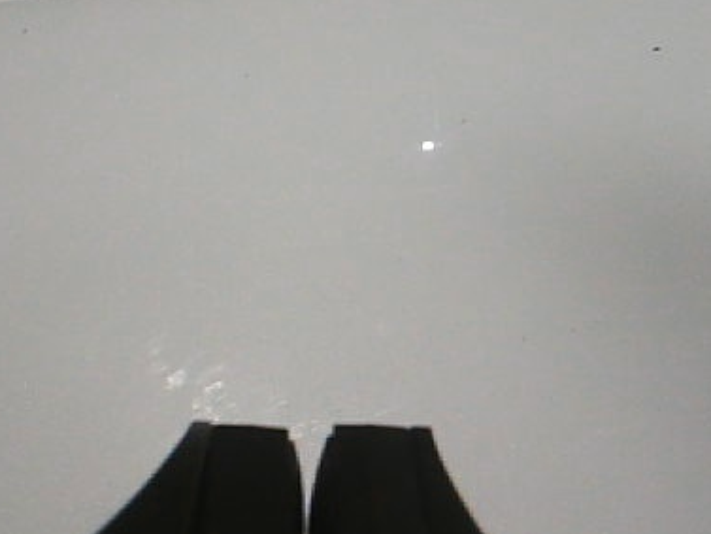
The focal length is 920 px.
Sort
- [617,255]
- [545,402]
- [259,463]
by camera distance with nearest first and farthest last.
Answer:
[259,463]
[545,402]
[617,255]

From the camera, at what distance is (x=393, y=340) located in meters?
0.50

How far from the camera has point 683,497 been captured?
0.42m

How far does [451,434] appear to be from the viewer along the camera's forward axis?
0.45 m

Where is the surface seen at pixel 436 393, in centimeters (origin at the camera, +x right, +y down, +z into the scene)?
(4.1, 6.4, 47.2)

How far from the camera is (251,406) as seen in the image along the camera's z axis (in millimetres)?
471

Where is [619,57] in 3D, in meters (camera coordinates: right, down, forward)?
(0.189, -0.150, 0.679)

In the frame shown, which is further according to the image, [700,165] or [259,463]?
[700,165]

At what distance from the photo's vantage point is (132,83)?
692mm

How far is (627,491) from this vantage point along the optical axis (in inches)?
16.83

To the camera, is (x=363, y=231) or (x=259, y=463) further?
(x=363, y=231)

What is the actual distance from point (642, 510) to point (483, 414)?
0.08 m

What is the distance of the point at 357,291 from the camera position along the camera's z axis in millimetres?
527

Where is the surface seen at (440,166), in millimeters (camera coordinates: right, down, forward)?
(55, -65, 603)

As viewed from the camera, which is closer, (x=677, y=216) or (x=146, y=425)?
(x=146, y=425)

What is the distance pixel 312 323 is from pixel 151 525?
422 mm

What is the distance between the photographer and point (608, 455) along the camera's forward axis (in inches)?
17.37

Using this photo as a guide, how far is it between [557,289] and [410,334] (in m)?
0.09

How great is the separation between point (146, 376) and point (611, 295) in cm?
25.7

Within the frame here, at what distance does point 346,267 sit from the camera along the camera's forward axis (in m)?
0.54

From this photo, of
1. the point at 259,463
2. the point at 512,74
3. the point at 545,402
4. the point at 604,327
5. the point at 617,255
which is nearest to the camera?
the point at 259,463

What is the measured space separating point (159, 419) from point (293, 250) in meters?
0.14

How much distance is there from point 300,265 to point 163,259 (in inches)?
3.34
